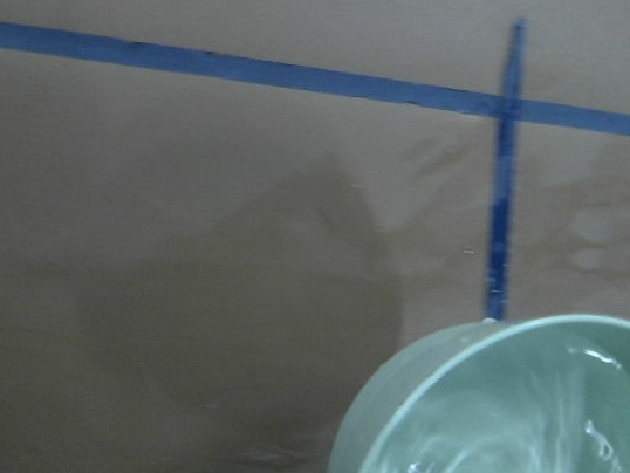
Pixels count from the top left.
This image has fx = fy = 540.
Question: camera to point [300, 97] distance pls
Use a full sentence.
Answer: The distance between the lens and point [300, 97] is 224 mm.

Question: Given point [350, 430] and point [14, 224], return the one closer to the camera. Use a full sentence.
Answer: Of point [350, 430] and point [14, 224], the shallower in depth is point [350, 430].

Question: Measure how far point [221, 218] and point [305, 27] are from each other. Use a full sentence.
Answer: The distance from point [221, 218] to point [305, 27] is 85 mm.

